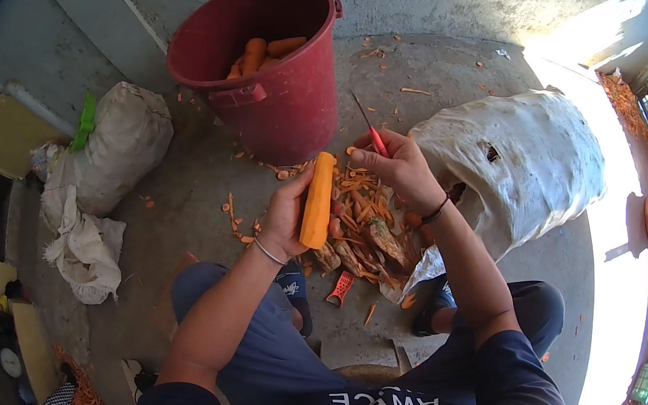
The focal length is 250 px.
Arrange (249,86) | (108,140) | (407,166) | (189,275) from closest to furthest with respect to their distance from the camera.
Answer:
(407,166), (189,275), (249,86), (108,140)

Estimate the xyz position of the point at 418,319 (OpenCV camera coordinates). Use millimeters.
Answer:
(311, 380, 725)

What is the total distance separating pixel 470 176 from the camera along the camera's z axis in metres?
0.562

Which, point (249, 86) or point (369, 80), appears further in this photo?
point (369, 80)

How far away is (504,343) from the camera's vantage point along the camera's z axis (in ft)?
0.736

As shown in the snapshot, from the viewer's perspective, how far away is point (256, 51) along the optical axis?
686 mm

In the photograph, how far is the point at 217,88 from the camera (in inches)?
15.58

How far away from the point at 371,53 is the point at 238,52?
59.0 centimetres

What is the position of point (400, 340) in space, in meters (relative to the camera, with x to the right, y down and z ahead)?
(0.252, 0.453, 0.719)

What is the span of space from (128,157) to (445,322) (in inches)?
46.24

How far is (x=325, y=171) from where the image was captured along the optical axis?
34.9 centimetres

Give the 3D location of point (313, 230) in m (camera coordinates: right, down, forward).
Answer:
(-0.013, 0.036, 0.321)

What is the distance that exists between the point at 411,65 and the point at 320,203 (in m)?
0.976

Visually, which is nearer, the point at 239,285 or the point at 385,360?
the point at 239,285

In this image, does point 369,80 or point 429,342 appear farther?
point 369,80

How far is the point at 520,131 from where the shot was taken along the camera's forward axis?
0.538 metres

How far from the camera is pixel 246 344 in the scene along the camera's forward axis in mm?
339

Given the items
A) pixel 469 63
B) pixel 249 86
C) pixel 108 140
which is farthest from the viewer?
pixel 469 63

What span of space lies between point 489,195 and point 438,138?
0.679 feet

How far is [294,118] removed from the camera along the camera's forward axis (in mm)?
591

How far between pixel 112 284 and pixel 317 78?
3.319 ft

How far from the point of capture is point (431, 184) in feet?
1.011

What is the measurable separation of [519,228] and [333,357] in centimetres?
69.3
